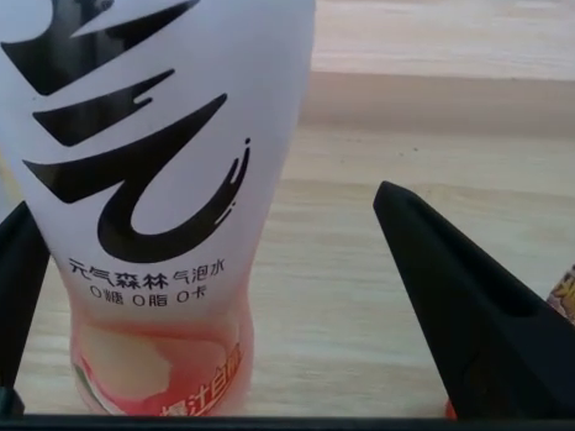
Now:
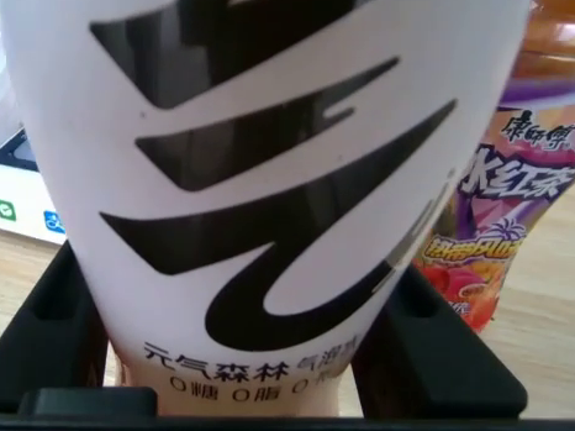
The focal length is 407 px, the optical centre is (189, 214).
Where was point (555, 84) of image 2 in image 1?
out of view
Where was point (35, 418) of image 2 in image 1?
on the gripper
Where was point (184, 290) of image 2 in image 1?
moved
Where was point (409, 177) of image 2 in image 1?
moved
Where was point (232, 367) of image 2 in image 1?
moved
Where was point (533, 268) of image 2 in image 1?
out of view
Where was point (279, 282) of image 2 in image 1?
moved
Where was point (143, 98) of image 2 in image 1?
moved
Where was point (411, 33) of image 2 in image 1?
moved
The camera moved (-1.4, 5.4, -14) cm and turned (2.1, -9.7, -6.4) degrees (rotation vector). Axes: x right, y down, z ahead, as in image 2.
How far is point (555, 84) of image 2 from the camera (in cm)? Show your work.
Same point in image 1: out of view, so can't triangulate
Depth ≈ 14.5 cm
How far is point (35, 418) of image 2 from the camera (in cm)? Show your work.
Same point in image 1: it moves with the camera, so can't triangulate
Depth ≈ 5.7 cm
